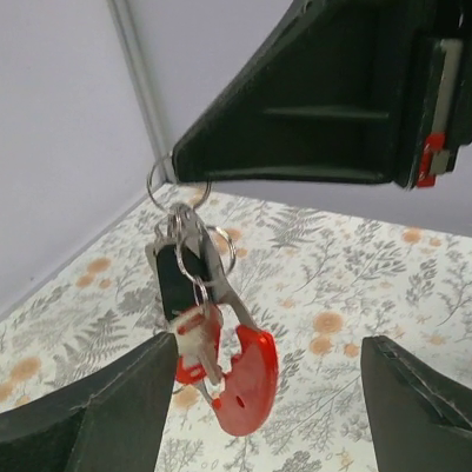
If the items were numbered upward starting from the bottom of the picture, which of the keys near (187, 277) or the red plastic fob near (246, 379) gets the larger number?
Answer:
The keys
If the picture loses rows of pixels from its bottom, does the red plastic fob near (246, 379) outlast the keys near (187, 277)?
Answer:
No
